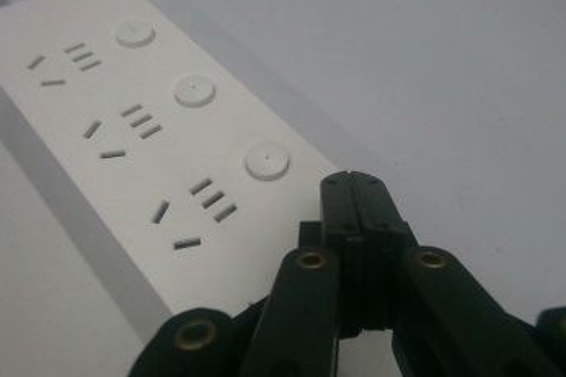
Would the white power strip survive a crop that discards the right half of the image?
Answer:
Yes.
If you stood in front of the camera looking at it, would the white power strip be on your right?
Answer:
Yes.
